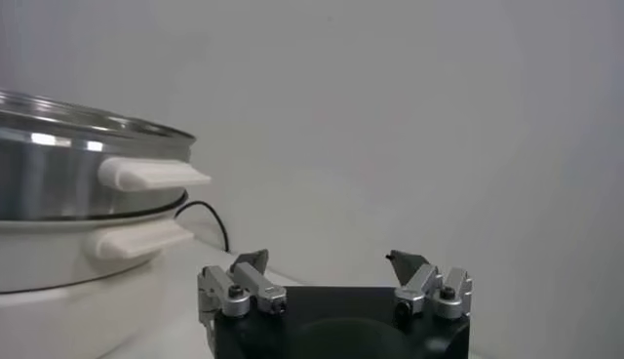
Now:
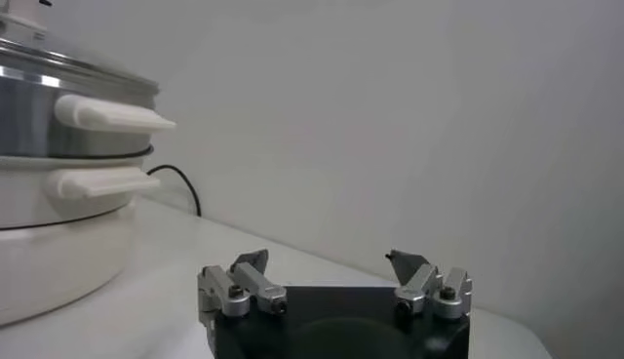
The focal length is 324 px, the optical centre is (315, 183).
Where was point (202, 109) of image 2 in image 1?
[233, 146]
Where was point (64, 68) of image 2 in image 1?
[108, 133]
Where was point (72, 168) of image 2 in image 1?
[111, 226]
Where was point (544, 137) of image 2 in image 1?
[596, 185]
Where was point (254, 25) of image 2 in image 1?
[287, 65]
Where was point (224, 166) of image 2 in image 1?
[253, 203]
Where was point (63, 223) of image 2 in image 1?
[99, 279]
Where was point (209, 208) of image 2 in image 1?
[236, 244]
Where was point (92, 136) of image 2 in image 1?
[131, 195]
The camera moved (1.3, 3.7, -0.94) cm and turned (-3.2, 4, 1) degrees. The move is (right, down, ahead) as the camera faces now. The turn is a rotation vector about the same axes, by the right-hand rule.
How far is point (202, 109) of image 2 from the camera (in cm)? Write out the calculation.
Same point in image 1: (233, 146)
Lens distortion: small
Corrected for the turn = (233, 146) rotated by (3.2, -4, -1) degrees = (207, 128)
Parallax in y = 128 − 109 = 19 px
Pixels from centre = 128 − 183 = -55 px
Depth = (focal length × move down − pixels from centre × move ahead) ÷ parallax = (324 × 3.7 − (-55) × (-0.94)) ÷ 19 = (1198.8 − 51.7) ÷ 19 = 1147.1 ÷ 19 = 60.4 cm
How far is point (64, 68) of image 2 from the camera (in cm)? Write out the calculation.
Same point in image 1: (108, 133)
Lens distortion: small
Corrected for the turn = (108, 133) rotated by (3.2, -4, -1) degrees = (71, 115)
Parallax in y = 115 − 68 = 47 px
Pixels from centre = 115 − 183 = -68 px
Depth = (focal length × move down − pixels from centre × move ahead) ÷ parallax = (324 × 3.7 − (-68) × (-0.94)) ÷ 47 = (1198.8 − 63.92) ÷ 47 = 1134.88 ÷ 47 = 24.1 cm
